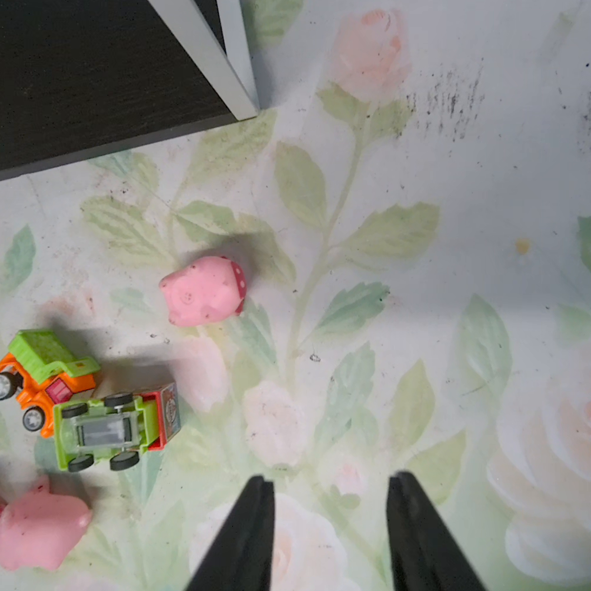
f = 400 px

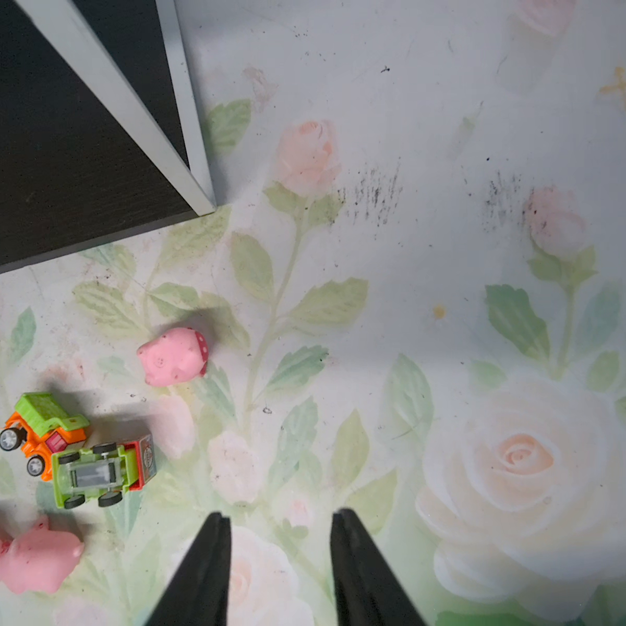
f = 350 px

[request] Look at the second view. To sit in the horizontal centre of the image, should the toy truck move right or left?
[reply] Right
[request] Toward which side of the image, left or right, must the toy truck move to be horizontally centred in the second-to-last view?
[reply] Right
